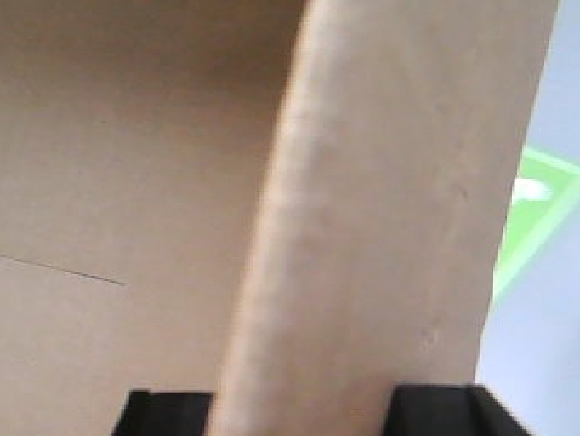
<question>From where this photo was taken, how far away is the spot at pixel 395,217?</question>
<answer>0.110 m.</answer>
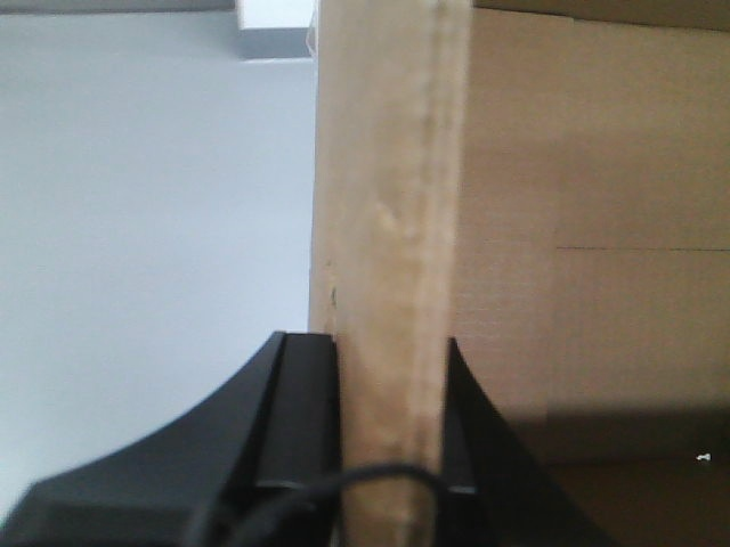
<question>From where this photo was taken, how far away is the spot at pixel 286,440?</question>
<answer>0.077 m.</answer>
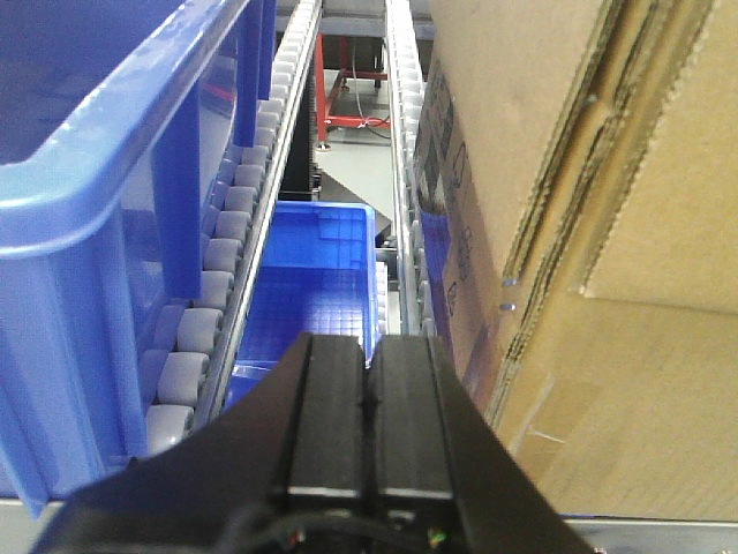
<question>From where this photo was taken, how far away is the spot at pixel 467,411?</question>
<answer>0.089 m.</answer>
